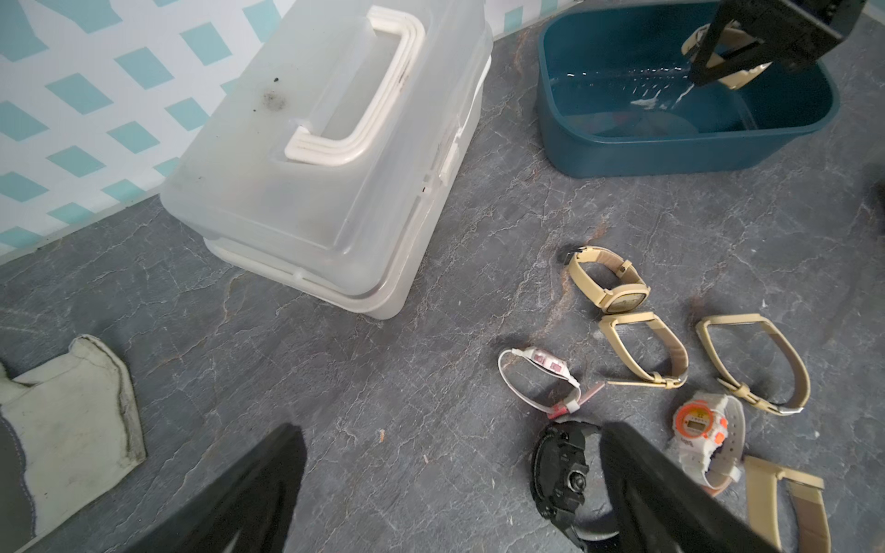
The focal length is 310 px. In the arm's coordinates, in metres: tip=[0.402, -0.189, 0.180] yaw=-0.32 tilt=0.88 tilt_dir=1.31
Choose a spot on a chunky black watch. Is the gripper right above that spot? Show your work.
Chunky black watch: at (560, 469)
Going straight down, the gripper lands at: (461, 425)
Error right in the picture ≈ 0.063 m
Error up in the picture ≈ -0.022 m
Picture right, in the arm's axes = (cos(yaw), sin(yaw)) = (cos(-0.32), sin(-0.32)) = (0.949, -0.315)
Picture up, in the arm's axes = (-sin(yaw), cos(yaw)) = (0.315, 0.949)
Move = error right × picture right + error up × picture up = 0.063 × (0.949, -0.315) + (-0.022) × (0.315, 0.949) = (0.053, -0.041) m
New position = tip + move = (0.402, -0.189) + (0.053, -0.041) = (0.455, -0.230) m
Distance to move = √(0.053² + (-0.041)²) = 0.067 m
Lined up (within 0.02 m)? 0.067 ≥ 0.02, so no
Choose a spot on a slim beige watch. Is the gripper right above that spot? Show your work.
Slim beige watch: at (619, 300)
Going straight down, the gripper lands at: (461, 425)
Error right in the picture ≈ 0.131 m
Error up in the picture ≈ 0.087 m
Picture right, in the arm's axes = (cos(yaw), sin(yaw)) = (cos(-0.32), sin(-0.32)) = (0.949, -0.315)
Picture up, in the arm's axes = (-sin(yaw), cos(yaw)) = (0.315, 0.949)
Move = error right × picture right + error up × picture up = 0.131 × (0.949, -0.315) + 0.087 × (0.315, 0.949) = (0.152, 0.041) m
New position = tip + move = (0.402, -0.189) + (0.152, 0.041) = (0.554, -0.148) m
Distance to move = √(0.152² + 0.041²) = 0.157 m
Lined up (within 0.02 m)? 0.157 ≥ 0.02, so no
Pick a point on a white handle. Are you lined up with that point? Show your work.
White handle: at (309, 148)
Going straight down, the gripper lands at: (461, 425)
Error right in the picture ≈ -0.087 m
Error up in the picture ≈ 0.149 m
Picture right, in the arm's axes = (cos(yaw), sin(yaw)) = (cos(-0.32), sin(-0.32)) = (0.949, -0.315)
Picture up, in the arm's axes = (-sin(yaw), cos(yaw)) = (0.315, 0.949)
Move = error right × picture right + error up × picture up = -0.087 × (0.949, -0.315) + 0.149 × (0.315, 0.949) = (-0.036, 0.169) m
New position = tip + move = (0.402, -0.189) + (-0.036, 0.169) = (0.366, -0.020) m
Distance to move = √((-0.036)² + 0.169²) = 0.173 m
Lined up (within 0.02 m)? 0.173 ≥ 0.02, so no
